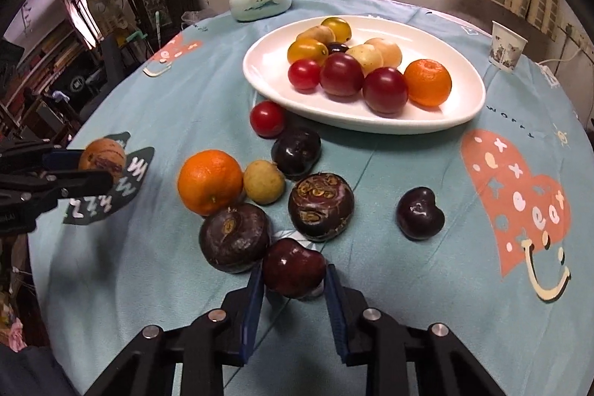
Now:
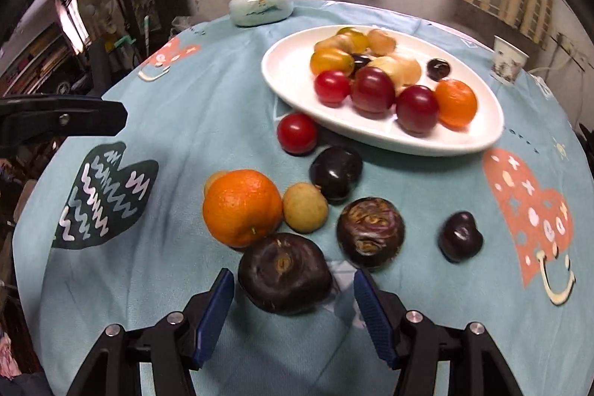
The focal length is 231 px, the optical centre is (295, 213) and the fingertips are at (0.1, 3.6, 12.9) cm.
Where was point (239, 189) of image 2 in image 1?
[202, 165]
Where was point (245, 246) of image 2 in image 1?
[209, 214]
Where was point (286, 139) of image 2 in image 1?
[256, 123]
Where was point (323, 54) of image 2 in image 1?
[299, 45]
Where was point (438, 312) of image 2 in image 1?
[390, 292]
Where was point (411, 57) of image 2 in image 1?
[392, 42]
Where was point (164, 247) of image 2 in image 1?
[152, 219]
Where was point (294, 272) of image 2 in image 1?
[235, 234]
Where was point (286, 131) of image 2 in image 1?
[256, 117]
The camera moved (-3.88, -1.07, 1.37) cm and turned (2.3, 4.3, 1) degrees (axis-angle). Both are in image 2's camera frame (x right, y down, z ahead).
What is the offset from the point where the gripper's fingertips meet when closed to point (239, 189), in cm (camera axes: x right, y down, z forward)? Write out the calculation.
In image 1: (202, 165)
Lens distortion: too large to triangulate
Estimated depth ≈ 11.4 cm
Right of the camera = (x − centre x) × depth / focal length = (239 − 295) × 11.4 / 231 = -2.8 cm
Down from the camera = (y − centre y) × depth / focal length = (189 − 213) × 11.4 / 231 = -1.2 cm
From the fingertips = (right, down, depth) − fingertips = (-2.8, -1.2, 11.4) − (0.1, 3.6, 12.9) = (-2.9, -4.8, -1.5) cm
Would closing now pinch that exact spot? no
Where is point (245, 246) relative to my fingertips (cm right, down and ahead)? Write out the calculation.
In image 1: (209, 214)
Lens distortion: small
Corrected for the turn = (209, 214) rotated by (-2.3, -4.3, -1) degrees = (189, 225)
Parallax in x = 189 − 245 = -56 px
Pixels from centre = 189 − 295 = -106 px
Depth = (focal length × move right − pixels from centre × move ahead) / parallax = (231 × (-3.88) − (-106) × 1.37) / (-56) = (-896.28 − (-145.22)) / (-56) = -751.06 / (-56) = 13.4 cm
Right of the camera = (x − centre x) × depth / focal length = (245 − 295) × 13.4 / 231 = -2.9 cm
Down from the camera = (y − centre y) × depth / focal length = (246 − 213) × 13.4 / 231 = 1.9 cm
From the fingertips = (right, down, depth) − fingertips = (-2.9, 1.9, 13.4) − (0.1, 3.6, 12.9) = (-3.0, -1.7, 0.5) cm
Would closing now pinch that exact spot? maybe
